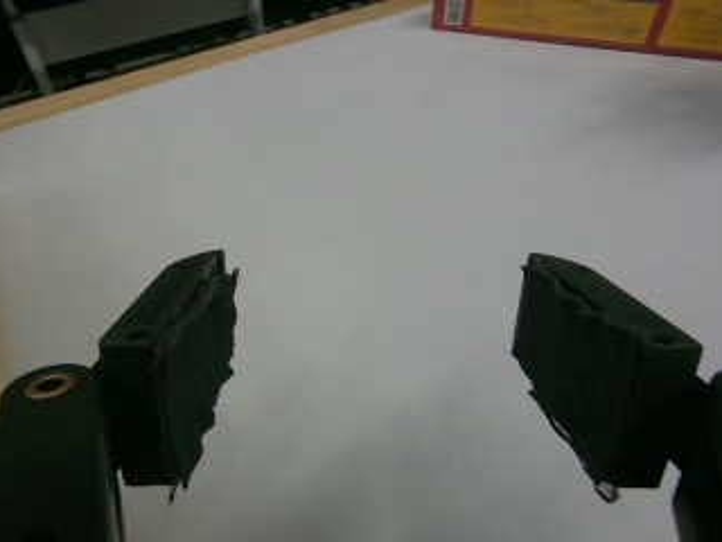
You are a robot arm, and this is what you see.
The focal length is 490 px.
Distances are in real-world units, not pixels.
range pixel <296, 506> to pixel <197, 326>: 11.2cm.
distance camera to pixel <163, 493>: 16.8cm.
pixel <296, 506> depth (from camera): 16.6cm.
range offset pixel <549, 134> behind pixel <197, 276>: 26.1cm.
